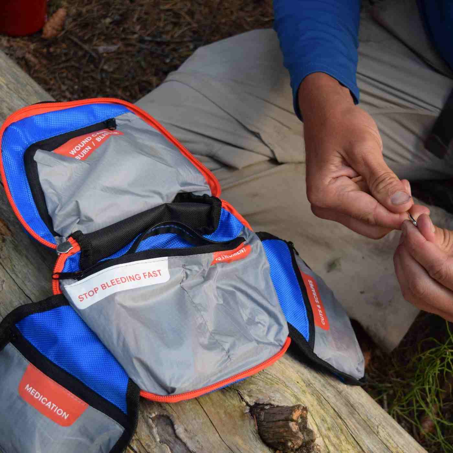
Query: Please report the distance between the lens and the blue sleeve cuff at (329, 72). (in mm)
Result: roughly 792 millimetres
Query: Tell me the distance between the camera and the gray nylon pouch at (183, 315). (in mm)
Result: roughly 626 millimetres
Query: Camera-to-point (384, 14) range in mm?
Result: roughly 933 millimetres
